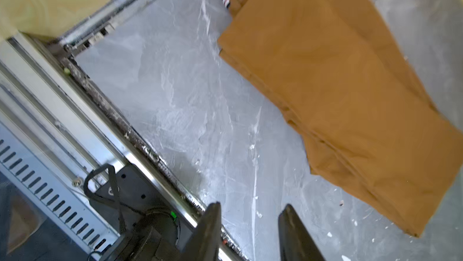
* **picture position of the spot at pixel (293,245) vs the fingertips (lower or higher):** lower
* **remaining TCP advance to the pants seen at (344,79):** 283 millimetres
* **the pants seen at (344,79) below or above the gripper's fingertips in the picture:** above
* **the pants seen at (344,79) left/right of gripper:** right
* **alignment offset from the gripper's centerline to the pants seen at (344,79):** right by 183 millimetres, down by 39 millimetres
